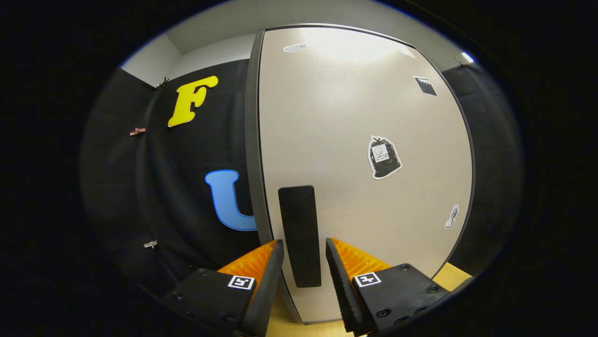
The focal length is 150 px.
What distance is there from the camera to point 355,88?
0.15m

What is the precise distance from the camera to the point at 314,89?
0.15m

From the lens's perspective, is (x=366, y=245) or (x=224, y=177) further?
(x=224, y=177)

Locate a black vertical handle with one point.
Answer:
(299, 215)

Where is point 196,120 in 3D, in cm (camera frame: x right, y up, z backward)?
(-50.3, 29.2, -55.8)

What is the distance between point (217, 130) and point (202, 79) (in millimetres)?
423

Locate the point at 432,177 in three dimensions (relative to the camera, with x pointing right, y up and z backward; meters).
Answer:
(0.180, -0.004, -0.157)

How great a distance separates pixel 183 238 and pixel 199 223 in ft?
0.54

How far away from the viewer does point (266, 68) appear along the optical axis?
0.15 meters

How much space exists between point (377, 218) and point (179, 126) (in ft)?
2.84

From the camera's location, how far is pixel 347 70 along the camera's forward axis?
15.3 cm

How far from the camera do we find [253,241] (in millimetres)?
592

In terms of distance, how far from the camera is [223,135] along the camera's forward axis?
583 mm

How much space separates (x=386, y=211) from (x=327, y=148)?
0.361ft

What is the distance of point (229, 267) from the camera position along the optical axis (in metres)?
0.08

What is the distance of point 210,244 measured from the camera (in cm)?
55.9

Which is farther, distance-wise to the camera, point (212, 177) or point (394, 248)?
point (212, 177)
